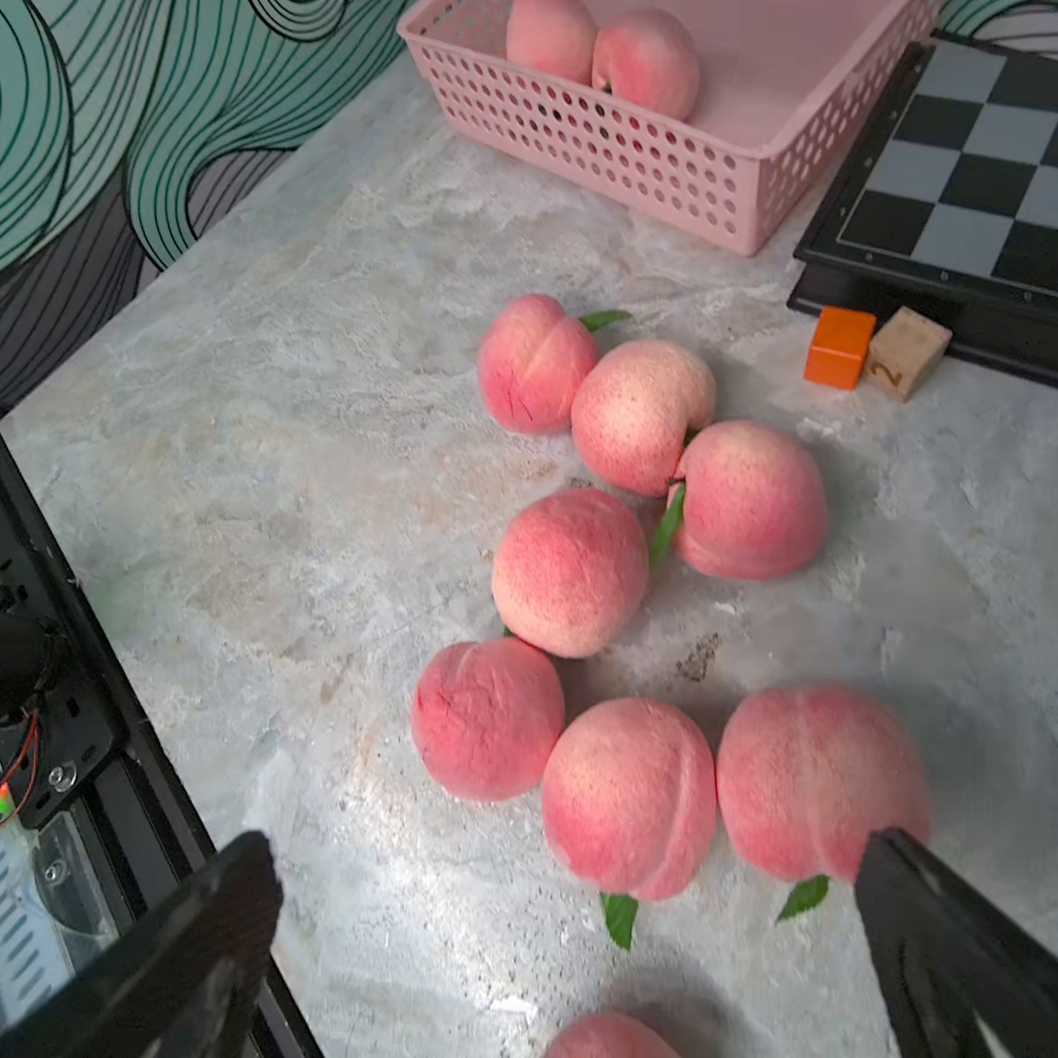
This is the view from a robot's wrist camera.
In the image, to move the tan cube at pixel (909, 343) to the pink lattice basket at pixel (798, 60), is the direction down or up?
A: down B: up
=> B
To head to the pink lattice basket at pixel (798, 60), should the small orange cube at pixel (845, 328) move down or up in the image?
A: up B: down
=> A
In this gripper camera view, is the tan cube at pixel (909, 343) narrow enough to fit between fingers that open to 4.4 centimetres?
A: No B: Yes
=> B
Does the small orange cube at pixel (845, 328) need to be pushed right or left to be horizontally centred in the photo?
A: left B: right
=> A
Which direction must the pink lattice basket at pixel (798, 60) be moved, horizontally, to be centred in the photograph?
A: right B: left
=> B
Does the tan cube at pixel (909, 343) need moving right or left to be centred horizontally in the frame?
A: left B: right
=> A
